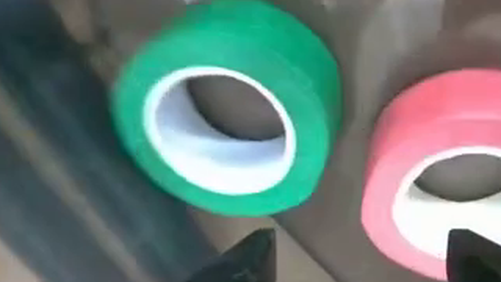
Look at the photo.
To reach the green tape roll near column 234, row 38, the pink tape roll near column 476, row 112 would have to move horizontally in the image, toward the left.
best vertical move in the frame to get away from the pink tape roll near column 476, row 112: down
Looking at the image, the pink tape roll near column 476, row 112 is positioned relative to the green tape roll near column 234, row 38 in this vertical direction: down.
